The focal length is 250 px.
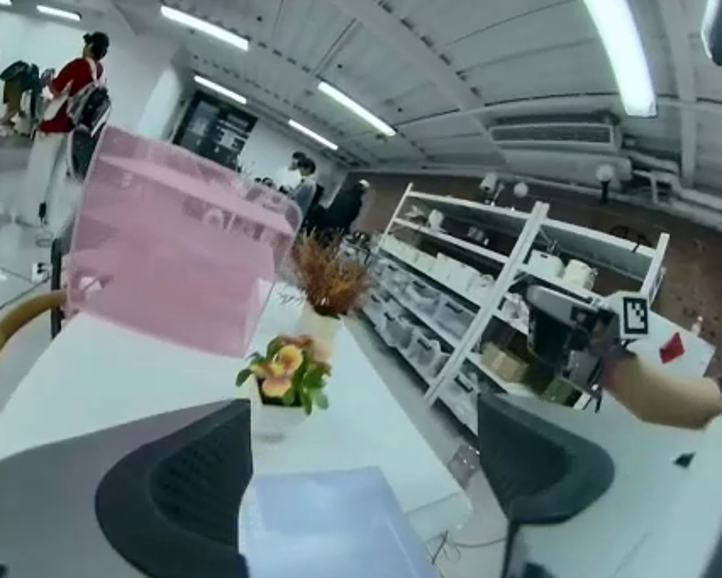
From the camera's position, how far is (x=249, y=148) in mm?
4700

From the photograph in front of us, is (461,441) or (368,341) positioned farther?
(368,341)

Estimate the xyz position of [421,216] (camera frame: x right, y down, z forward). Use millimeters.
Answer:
(741, -902, 3037)

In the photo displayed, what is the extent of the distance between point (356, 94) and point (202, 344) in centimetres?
407.2

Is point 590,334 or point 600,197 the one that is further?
point 600,197

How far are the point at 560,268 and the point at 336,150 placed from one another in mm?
5021

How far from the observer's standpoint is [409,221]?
10.485 feet

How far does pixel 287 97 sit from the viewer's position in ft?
13.896

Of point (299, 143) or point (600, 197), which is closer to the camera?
point (600, 197)

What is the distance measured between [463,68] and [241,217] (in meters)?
2.619

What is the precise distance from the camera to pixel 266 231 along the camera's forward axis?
1.267 feet

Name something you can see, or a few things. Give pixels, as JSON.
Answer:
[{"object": "notebook", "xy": [336, 548]}, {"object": "organizer", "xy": [166, 260]}]

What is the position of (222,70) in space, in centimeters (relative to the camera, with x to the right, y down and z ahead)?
(-271.6, -421.9, 368.0)

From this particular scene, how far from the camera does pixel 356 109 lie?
9.598 feet

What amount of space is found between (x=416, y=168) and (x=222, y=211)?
4.773m

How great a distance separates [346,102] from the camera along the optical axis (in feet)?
9.347

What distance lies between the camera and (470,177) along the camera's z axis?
3.392 metres

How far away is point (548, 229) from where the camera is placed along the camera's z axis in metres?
1.807
